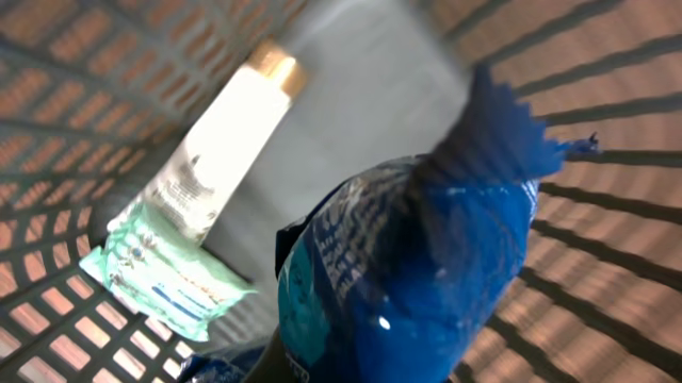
need distance pixel (529,359) to pixel (25,64)
(in millimetres) Return JSON. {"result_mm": 272}
Depth of pixel (561,316) from the viewer? (in millimetres) Return JSON. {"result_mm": 189}
Is the gap between the camera and pixel (168,285) smaller than 210 millimeters? Return JSON. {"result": false}
Which one is closer to the lens, pixel (529,359) or pixel (571,217), in this image? Return JSON. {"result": "pixel (529,359)"}
What's the depth to pixel (25,64)? (in millimetres) Return JSON. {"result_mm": 139}
